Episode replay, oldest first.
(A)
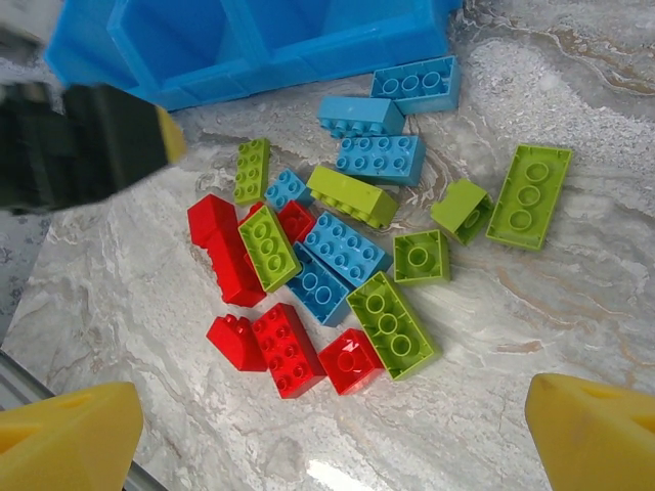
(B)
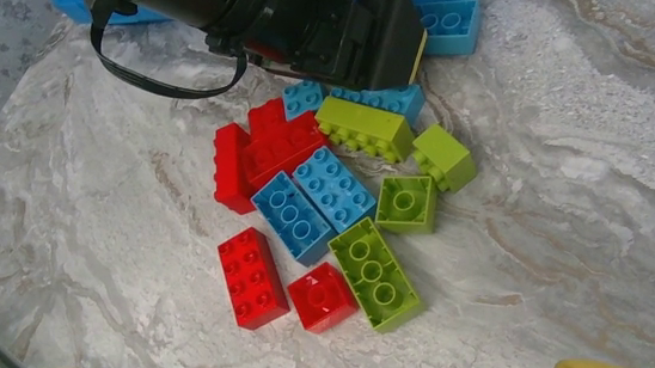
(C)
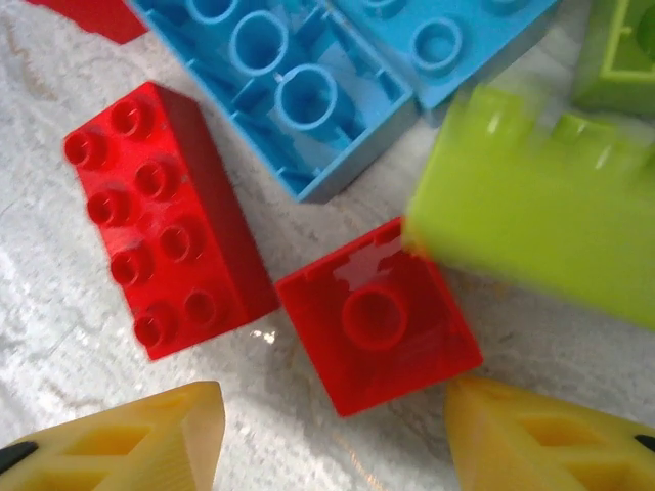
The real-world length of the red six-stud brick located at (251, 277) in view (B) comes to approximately 6.5 cm.
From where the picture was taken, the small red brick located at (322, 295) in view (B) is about 28.8 cm away.
